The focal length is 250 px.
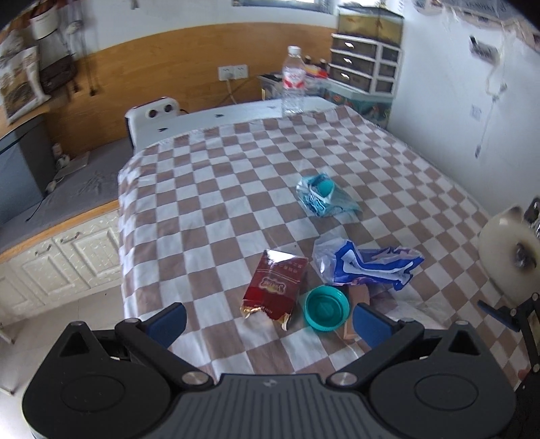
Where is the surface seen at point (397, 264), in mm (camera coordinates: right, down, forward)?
(140, 20, 249)

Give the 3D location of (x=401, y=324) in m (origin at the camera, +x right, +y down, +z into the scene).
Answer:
(0.052, 0.031, 0.087)

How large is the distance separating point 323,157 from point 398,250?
12.06 inches

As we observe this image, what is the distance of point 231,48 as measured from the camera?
3.385 feet

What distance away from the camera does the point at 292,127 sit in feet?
1.945

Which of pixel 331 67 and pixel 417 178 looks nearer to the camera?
pixel 417 178

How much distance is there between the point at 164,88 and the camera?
1.050m

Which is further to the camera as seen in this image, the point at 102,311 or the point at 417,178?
the point at 102,311

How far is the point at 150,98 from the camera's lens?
1.052 m

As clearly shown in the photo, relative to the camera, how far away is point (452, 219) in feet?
1.258

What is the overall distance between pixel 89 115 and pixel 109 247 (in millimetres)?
728

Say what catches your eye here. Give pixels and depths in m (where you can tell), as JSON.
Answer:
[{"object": "clear water bottle", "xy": [292, 84]}, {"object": "tabletop", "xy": [216, 209], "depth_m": 0.384}]

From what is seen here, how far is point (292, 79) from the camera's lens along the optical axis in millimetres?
549

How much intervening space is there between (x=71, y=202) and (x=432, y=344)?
110.9 centimetres

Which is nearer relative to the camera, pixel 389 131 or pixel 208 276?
pixel 208 276

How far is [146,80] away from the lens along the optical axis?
97.0cm

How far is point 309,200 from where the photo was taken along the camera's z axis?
362 millimetres

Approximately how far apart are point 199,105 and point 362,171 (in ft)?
3.680
